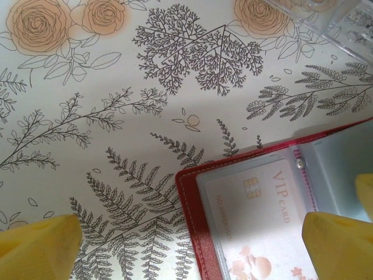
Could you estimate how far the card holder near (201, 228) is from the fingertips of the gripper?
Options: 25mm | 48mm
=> 48mm
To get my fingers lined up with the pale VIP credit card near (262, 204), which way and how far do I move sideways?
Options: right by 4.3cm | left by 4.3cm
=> right by 4.3cm
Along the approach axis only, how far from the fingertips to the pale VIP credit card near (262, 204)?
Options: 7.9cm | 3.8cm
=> 3.8cm
